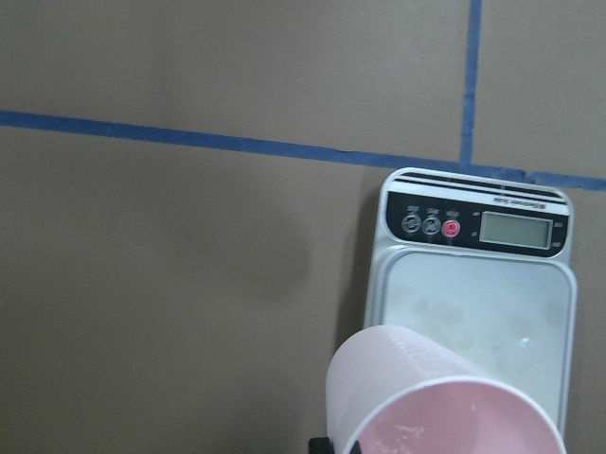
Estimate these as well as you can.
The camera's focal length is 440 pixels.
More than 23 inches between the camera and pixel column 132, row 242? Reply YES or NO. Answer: NO.
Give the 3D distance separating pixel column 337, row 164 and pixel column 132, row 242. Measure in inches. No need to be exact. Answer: Around 6 inches, point to point.
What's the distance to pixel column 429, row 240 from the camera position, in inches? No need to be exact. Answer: That's 12 inches.
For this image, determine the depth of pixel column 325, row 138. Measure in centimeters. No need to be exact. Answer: Looks like 32 centimeters.
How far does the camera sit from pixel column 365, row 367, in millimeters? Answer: It's about 191 millimeters away.
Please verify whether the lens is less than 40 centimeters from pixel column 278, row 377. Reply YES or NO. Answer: YES.
